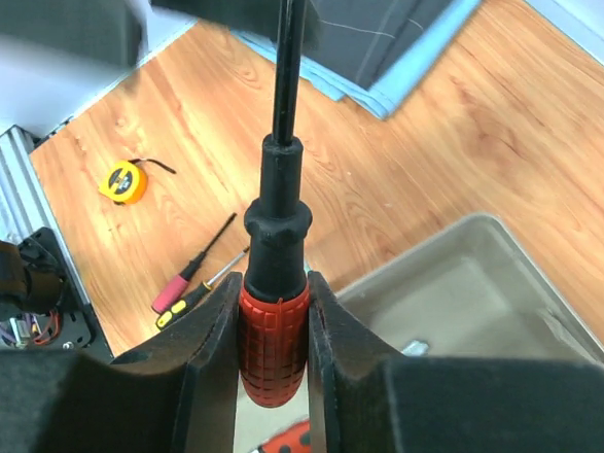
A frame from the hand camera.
Compare point 46,132 with point 149,159: which one is closer to the camera?
point 149,159

Compare point 321,266 with point 94,128: which one is closer to the camera?
point 321,266

Compare point 534,179 with point 259,129: which one is closer to the camera?
point 534,179

How far does the camera sit from point 332,29, in mm?
approx. 515 millimeters

I'm wondering how far point 149,159 is from point 94,128. Measure in mm.
approx. 127 millimeters

How far from point 332,29 is point 321,266, in mm?
approx. 303 millimeters

